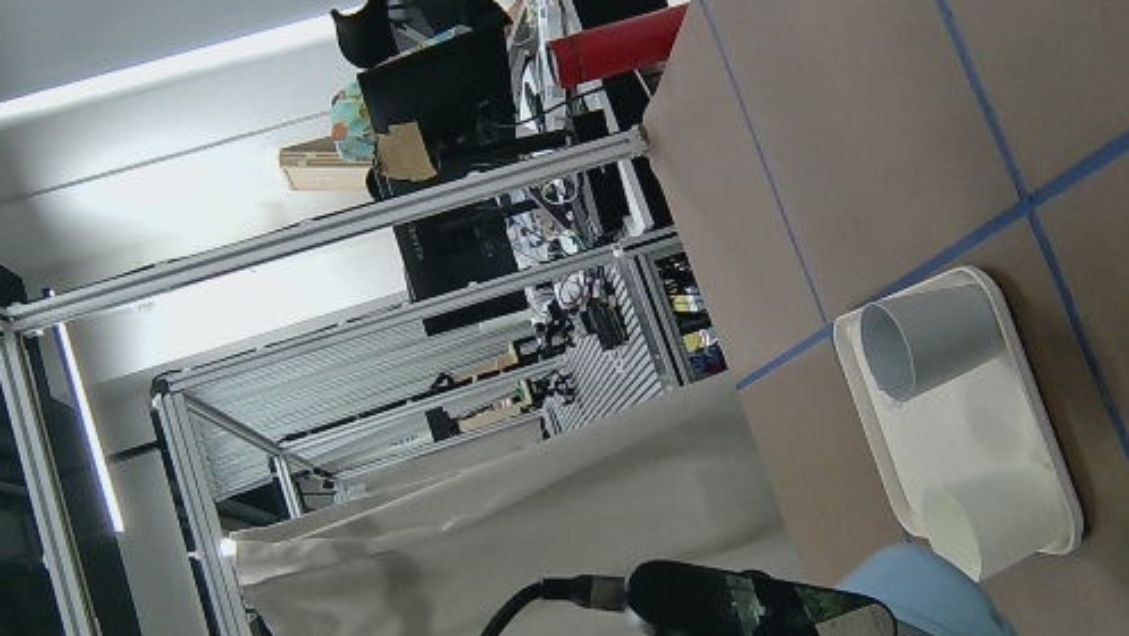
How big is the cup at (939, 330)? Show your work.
True size ≈ 9.6 cm
Edges: (866, 362), (991, 308)
Apparent size = sqrt((991 - 866)^2 + (362 - 308)^2) = 136 px
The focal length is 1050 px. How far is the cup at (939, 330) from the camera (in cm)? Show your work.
Distance from the camera = focal length * true size / apparent size = 1050 * 9.6 / 136 = 74.1 cm
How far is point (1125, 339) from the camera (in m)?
0.637
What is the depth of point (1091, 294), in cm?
65.5
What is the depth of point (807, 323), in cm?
114.0
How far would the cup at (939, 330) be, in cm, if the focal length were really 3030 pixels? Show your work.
Distance from the camera = focal length * true size / apparent size = 3030 * 9.6 / 136 = 213.9 cm
